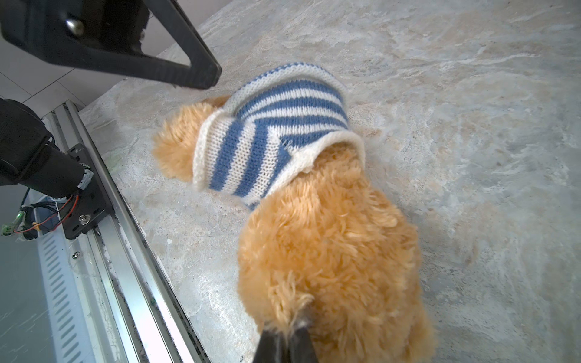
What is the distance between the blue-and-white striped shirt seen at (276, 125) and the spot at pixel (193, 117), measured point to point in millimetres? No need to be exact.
50 mm
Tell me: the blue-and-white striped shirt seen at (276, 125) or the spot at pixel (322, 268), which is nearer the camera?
the spot at pixel (322, 268)
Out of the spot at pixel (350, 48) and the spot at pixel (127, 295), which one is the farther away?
the spot at pixel (350, 48)
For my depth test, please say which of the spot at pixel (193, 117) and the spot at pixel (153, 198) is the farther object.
the spot at pixel (153, 198)
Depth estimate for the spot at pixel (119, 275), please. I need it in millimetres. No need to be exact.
269 mm
